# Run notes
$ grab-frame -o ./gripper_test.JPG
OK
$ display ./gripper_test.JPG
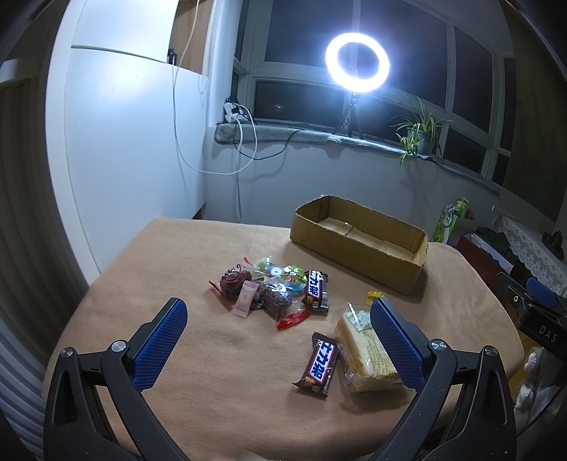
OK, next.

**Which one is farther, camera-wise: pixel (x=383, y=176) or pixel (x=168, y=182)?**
Pixel (x=383, y=176)

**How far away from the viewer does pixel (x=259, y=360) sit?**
21.5 centimetres

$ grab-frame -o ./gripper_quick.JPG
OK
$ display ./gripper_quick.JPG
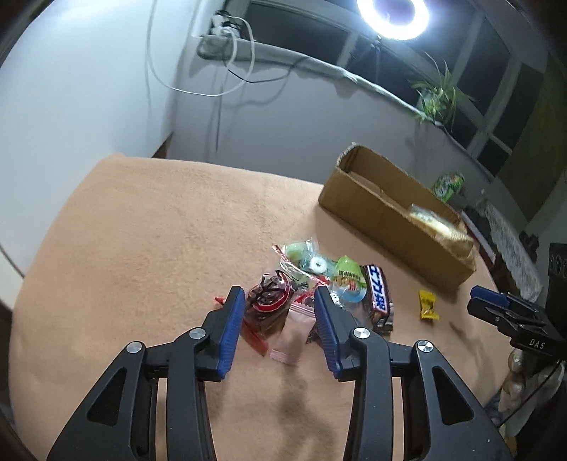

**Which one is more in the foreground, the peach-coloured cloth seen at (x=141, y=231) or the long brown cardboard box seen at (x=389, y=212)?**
The peach-coloured cloth

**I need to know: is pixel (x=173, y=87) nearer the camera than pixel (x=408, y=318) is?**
No

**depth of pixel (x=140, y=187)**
21.7 centimetres

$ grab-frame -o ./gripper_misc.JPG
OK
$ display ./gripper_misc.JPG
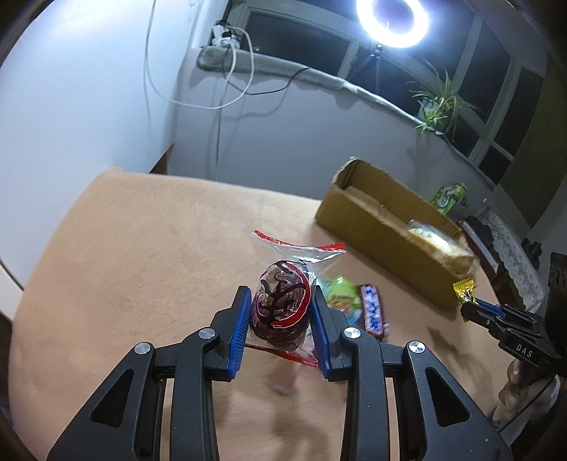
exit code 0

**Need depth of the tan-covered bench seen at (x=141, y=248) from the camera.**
18.5 centimetres

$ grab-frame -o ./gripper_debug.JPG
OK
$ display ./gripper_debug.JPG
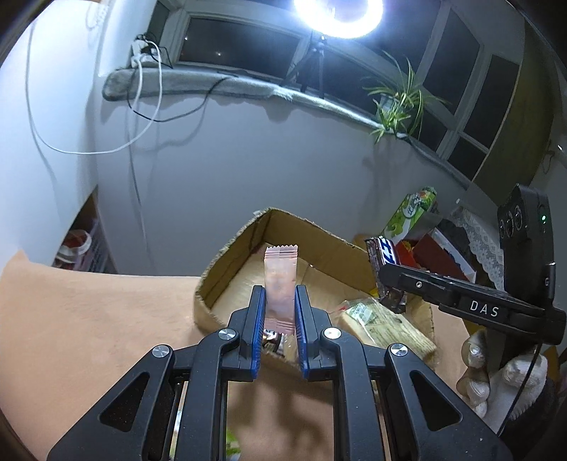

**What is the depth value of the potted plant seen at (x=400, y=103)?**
47.8 centimetres

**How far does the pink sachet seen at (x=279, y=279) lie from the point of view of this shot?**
11.3 centimetres

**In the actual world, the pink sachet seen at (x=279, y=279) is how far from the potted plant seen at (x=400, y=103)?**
65.1 centimetres

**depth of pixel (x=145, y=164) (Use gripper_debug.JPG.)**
48.1 centimetres

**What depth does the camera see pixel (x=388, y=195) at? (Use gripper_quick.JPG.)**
38.0 centimetres

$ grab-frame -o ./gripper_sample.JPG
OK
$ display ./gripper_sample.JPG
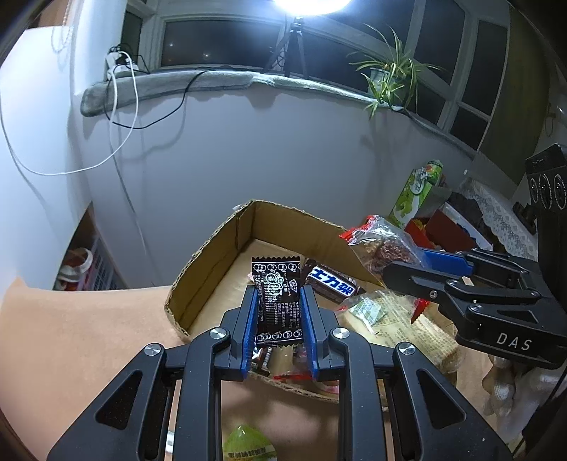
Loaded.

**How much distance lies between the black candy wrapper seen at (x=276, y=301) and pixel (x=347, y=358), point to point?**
5.4 centimetres

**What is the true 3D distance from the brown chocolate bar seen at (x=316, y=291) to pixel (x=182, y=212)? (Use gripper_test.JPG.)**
53.9 centimetres

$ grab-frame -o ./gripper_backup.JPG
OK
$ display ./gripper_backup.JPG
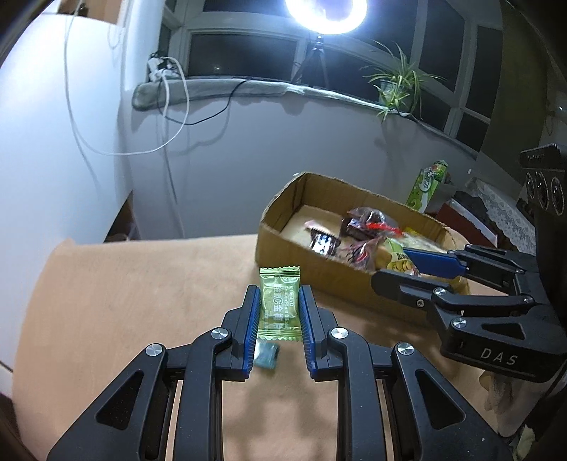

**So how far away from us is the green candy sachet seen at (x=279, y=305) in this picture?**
11.6 centimetres

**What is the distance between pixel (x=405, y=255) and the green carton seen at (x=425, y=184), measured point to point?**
83.8 centimetres

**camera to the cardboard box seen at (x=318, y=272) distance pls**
21.1 centimetres

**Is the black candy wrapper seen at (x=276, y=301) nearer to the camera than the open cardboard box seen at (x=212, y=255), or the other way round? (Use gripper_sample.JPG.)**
The black candy wrapper

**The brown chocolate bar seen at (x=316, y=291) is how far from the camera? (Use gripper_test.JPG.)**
30.0 centimetres

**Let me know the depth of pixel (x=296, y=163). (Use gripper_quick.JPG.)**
73.0 centimetres

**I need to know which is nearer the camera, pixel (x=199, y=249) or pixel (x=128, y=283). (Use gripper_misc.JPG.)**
Pixel (x=128, y=283)

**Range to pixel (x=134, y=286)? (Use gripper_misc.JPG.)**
15.7 centimetres

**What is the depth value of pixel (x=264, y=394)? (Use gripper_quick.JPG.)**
12.4 centimetres

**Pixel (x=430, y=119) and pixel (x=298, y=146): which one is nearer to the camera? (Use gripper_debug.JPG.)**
Pixel (x=298, y=146)

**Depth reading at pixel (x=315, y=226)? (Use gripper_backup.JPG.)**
30.8 centimetres

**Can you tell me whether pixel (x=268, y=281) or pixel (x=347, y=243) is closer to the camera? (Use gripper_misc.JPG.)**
Pixel (x=268, y=281)

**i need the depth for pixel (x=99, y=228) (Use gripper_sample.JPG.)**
52.8 centimetres

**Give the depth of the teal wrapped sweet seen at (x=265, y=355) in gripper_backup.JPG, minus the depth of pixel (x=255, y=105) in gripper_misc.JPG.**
-38.8 centimetres

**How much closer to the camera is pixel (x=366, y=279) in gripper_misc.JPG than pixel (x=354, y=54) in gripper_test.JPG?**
36.1 centimetres

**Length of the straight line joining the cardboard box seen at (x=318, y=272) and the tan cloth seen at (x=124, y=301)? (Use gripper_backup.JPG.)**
20.9 centimetres

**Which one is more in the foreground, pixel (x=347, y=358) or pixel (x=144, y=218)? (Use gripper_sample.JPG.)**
Pixel (x=347, y=358)

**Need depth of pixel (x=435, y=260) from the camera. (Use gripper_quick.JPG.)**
23.4 centimetres

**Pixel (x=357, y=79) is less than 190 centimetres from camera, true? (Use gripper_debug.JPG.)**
Yes

